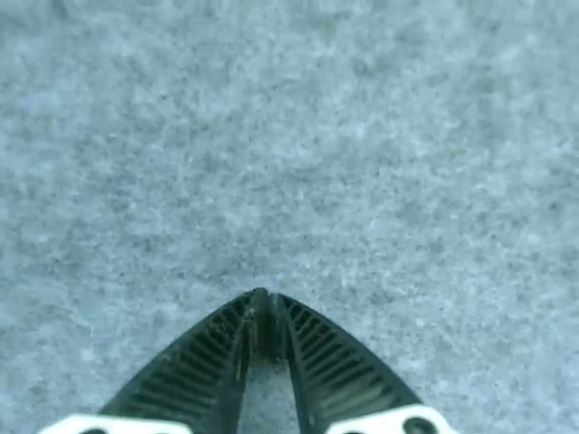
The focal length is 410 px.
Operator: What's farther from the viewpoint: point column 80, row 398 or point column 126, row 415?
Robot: Point column 80, row 398
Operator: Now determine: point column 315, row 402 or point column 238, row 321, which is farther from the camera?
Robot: Point column 238, row 321
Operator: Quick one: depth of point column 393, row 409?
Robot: 3.3 inches
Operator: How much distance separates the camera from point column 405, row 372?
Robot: 5.4 inches
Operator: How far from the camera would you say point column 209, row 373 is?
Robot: 3.8 inches
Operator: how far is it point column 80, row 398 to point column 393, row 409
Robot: 4.0 inches
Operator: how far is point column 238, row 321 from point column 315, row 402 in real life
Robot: 1.4 inches
